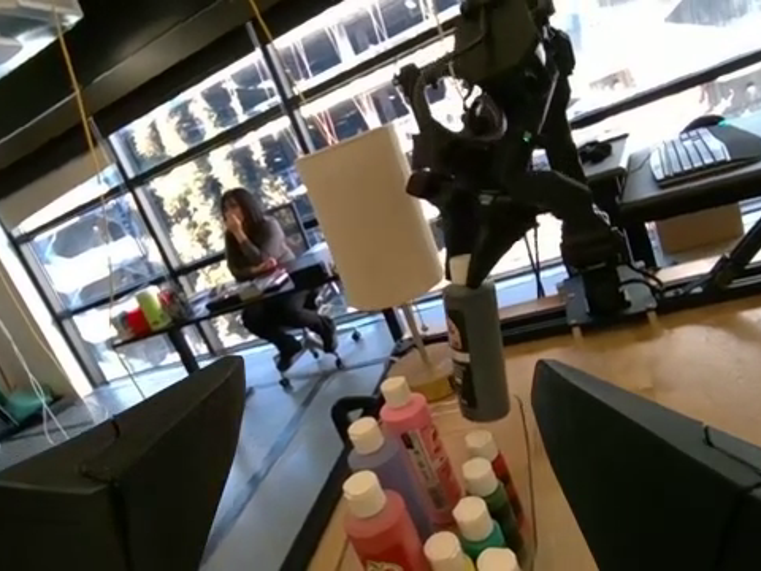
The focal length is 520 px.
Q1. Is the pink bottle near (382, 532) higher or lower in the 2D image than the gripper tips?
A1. Lower.

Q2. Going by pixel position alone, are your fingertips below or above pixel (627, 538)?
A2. Above.

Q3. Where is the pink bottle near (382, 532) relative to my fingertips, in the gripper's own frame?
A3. 2.1 centimetres to the right, then 24.0 centimetres down, then 19.7 centimetres forward.

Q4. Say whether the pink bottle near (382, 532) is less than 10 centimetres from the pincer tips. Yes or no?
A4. No.

